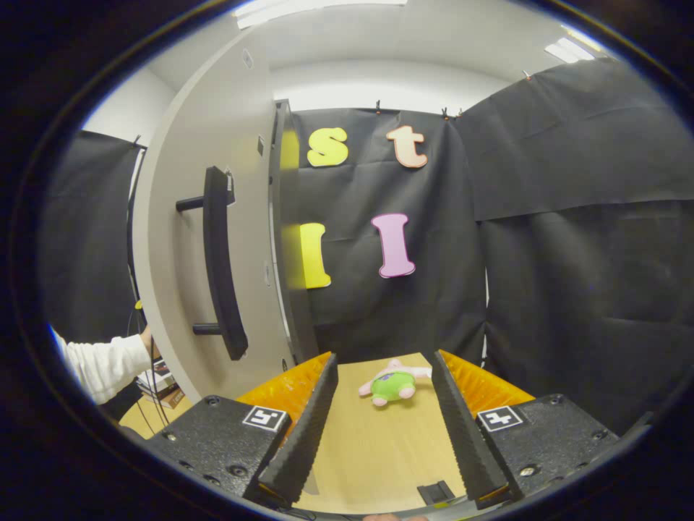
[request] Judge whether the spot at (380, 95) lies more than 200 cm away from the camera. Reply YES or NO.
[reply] NO.
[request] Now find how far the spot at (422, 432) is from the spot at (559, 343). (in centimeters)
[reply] 87.3 cm.
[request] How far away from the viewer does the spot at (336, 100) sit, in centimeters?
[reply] 107.2 cm.
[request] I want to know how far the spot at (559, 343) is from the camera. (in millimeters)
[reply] 710 mm.
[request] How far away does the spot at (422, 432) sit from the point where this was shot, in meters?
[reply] 0.448 m.
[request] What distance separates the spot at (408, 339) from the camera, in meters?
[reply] 1.074 m.
